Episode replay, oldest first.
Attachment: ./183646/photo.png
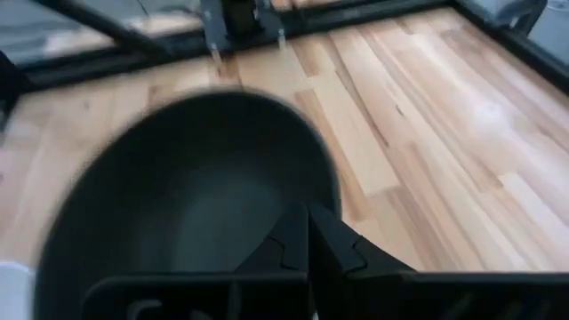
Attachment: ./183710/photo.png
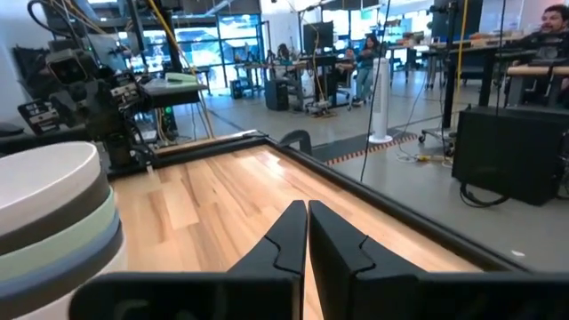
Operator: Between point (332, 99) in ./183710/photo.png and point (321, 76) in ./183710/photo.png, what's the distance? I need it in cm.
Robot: 40.6cm
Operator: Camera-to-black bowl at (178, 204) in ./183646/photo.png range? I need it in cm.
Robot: 18.6cm
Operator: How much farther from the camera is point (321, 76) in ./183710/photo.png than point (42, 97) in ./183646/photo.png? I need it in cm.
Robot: 421.0cm
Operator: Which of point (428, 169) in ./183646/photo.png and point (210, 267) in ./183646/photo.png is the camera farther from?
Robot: point (428, 169) in ./183646/photo.png
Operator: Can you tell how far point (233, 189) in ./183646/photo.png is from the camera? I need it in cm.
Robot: 18.6cm
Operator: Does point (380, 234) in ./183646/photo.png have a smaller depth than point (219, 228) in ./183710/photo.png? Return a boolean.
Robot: true
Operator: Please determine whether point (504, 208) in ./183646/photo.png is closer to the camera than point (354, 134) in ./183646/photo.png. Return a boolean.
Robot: true
